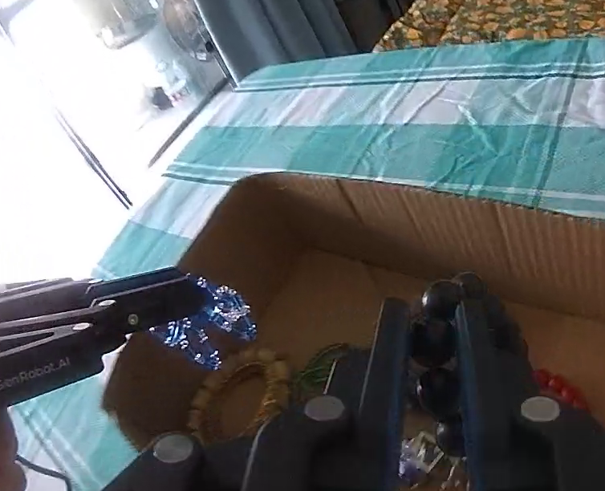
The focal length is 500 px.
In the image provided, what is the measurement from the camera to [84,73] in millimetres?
2685

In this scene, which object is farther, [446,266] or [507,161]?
[507,161]

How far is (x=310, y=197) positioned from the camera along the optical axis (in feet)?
1.058

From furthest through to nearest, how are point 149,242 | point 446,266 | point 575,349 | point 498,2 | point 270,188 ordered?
point 498,2 > point 149,242 > point 270,188 > point 446,266 > point 575,349

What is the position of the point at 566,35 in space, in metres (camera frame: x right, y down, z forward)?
(0.557, -0.452, 0.881)

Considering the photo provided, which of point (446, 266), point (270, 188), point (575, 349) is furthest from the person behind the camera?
point (270, 188)

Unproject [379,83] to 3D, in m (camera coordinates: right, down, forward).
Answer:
(0.085, -0.183, 0.535)

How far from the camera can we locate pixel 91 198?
2262 millimetres

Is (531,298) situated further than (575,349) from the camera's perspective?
Yes

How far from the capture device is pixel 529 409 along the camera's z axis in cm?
7.4

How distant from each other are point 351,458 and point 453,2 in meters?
1.396

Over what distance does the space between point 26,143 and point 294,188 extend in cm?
281.9

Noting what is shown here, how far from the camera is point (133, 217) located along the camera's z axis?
59.9 centimetres

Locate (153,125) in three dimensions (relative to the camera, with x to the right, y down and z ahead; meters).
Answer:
(-0.957, -0.706, 2.934)

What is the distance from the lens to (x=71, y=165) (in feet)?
8.206

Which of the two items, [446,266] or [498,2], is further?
[498,2]

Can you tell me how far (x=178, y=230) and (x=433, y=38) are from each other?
0.886 metres

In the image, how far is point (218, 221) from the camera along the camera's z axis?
0.345 m

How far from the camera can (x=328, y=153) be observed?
1.594ft

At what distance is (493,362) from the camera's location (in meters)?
0.090

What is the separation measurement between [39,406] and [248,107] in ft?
1.506

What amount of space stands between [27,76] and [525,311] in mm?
1767

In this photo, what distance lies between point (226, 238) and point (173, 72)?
2.728 m
